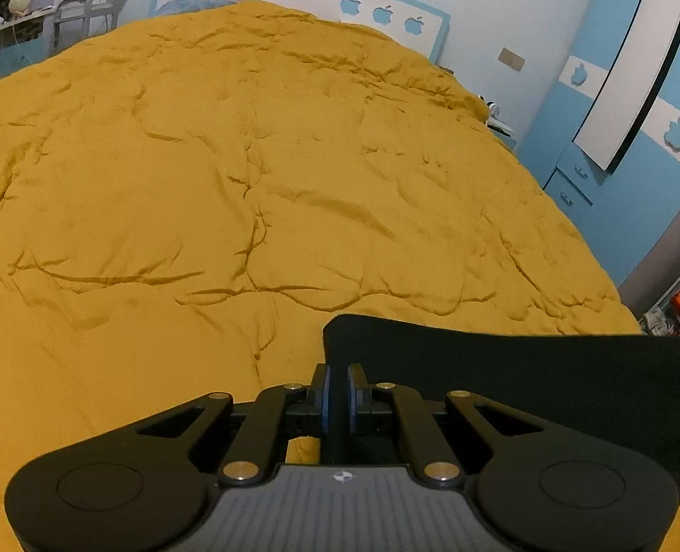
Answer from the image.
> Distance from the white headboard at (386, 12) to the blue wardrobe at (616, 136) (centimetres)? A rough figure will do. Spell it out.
One hundred thirty centimetres.
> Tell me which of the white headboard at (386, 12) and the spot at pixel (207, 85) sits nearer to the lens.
The spot at pixel (207, 85).
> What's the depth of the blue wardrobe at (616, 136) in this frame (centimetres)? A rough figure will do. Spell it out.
One hundred fourteen centimetres.
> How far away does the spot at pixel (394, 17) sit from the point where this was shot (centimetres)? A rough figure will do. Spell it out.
One hundred thirty-seven centimetres.
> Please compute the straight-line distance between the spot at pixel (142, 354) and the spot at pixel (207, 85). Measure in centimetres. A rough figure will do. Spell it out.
Sixty-six centimetres.
